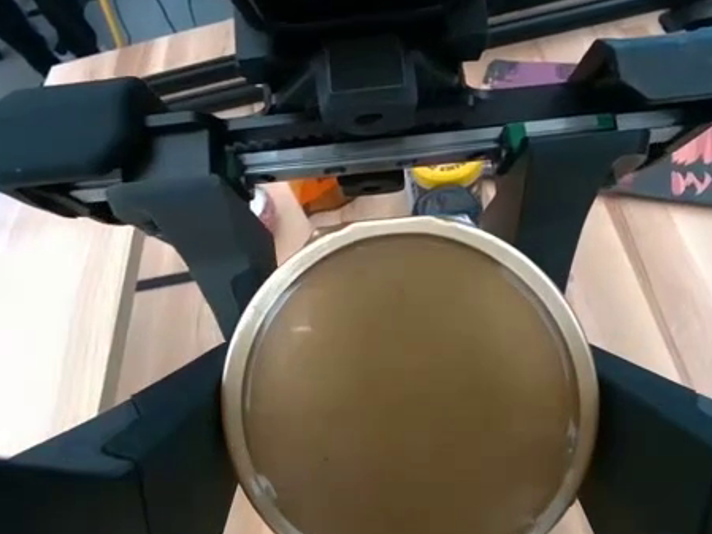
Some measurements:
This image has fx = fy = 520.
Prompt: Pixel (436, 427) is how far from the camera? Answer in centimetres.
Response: 8.1 centimetres

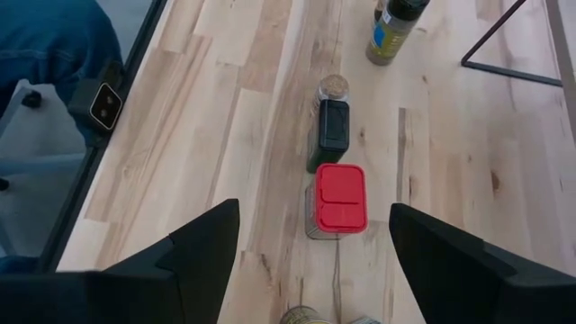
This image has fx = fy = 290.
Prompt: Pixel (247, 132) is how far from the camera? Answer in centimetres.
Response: 37.6 centimetres

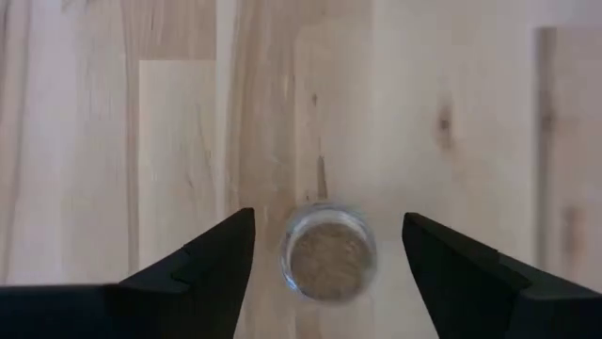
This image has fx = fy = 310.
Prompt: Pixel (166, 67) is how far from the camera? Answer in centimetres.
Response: 17.0 centimetres

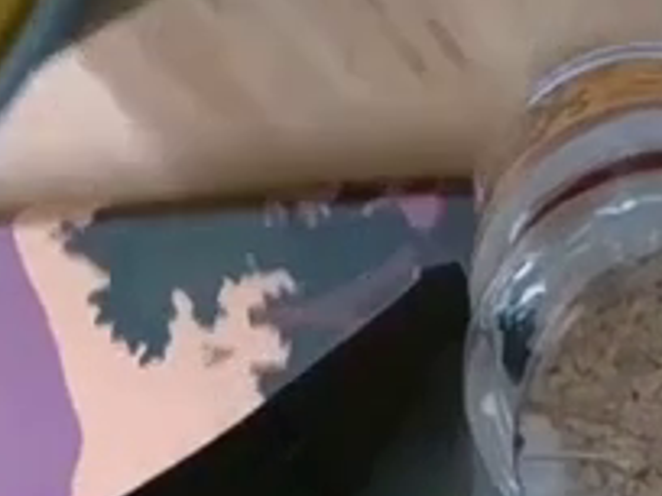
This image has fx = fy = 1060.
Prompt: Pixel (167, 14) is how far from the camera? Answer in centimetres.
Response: 13.7 centimetres

